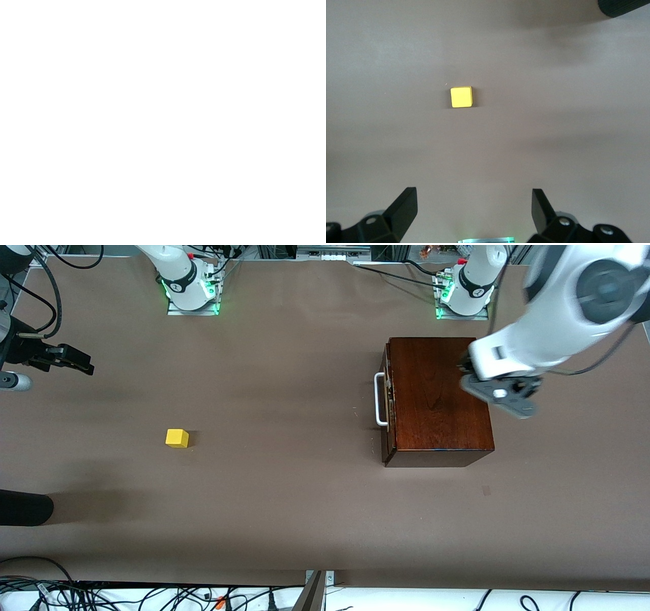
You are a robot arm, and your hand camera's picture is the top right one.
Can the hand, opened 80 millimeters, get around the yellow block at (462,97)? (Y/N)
Y.
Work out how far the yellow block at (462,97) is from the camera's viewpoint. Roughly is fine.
499 millimeters.
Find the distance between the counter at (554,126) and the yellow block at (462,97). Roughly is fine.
281 millimeters.
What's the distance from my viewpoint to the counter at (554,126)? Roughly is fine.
573 millimeters.
